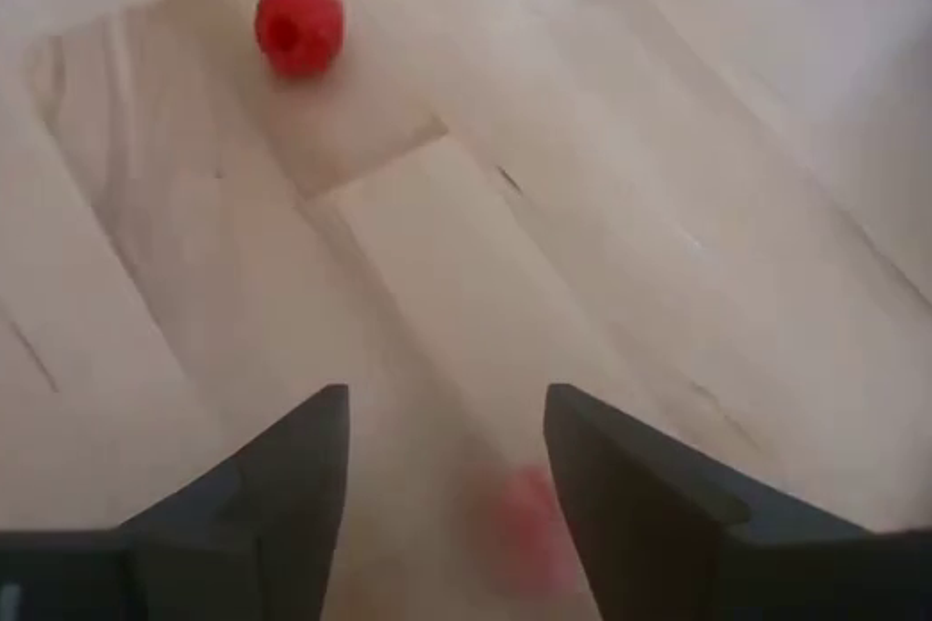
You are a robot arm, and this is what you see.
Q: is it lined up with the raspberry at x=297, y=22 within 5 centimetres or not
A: Nope.
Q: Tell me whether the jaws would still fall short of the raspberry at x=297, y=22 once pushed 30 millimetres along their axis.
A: Yep.
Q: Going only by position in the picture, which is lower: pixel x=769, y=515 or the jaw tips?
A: Pixel x=769, y=515.
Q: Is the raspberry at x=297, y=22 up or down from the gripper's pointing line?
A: Up.
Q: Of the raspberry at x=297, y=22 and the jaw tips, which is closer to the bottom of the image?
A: The jaw tips.
